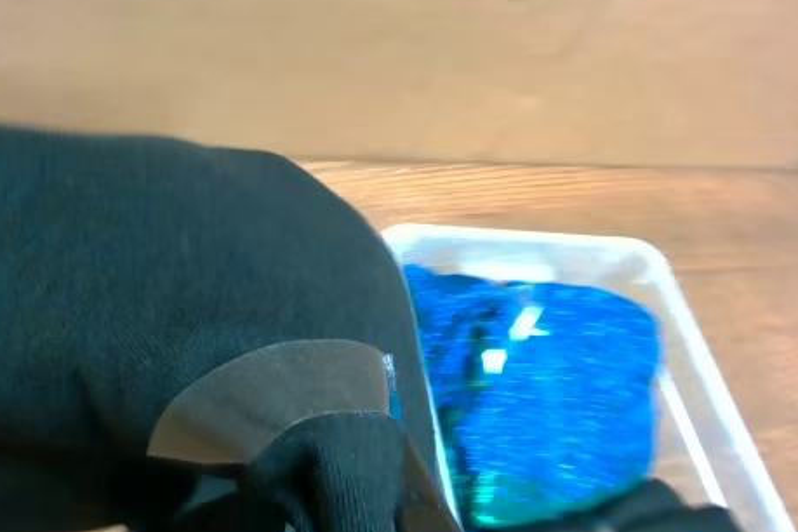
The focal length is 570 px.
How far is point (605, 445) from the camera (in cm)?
41.1
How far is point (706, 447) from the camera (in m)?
0.449
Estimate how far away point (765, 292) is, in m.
0.757
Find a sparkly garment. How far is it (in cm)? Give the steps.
Location: (539, 348)
Endpoints: (527, 284), (577, 508)
Apparent size = sqrt((577 - 527)**2 + (508 - 284)**2) = 230 px
Physical size ~ 16.2 cm
Distance = focal length * physical size / apparent size = 570 * 16.2 / 230 = 40.1 cm
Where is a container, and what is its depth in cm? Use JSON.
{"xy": [710, 461], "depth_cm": 44.6}
